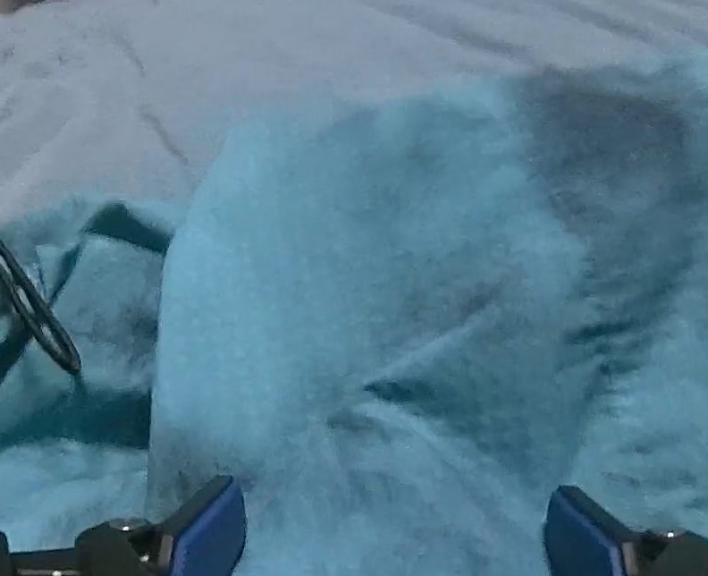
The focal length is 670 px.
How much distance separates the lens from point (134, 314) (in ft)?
0.638

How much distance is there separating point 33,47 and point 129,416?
606 millimetres

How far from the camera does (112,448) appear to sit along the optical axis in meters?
0.198

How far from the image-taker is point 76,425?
192 millimetres

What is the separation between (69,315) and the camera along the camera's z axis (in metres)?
0.188

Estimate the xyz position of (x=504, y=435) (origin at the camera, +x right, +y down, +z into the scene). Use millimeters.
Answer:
(37, 36, 160)

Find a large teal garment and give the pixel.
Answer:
(467,314)

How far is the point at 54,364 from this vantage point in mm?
181

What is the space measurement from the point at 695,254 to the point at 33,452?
207 millimetres

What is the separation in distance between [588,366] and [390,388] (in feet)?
0.173

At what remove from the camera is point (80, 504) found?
0.182 meters

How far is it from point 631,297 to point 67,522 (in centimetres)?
17.4

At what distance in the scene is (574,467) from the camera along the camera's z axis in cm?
16.2

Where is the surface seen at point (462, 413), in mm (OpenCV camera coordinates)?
(27, 31, 161)

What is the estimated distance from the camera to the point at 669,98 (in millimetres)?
189
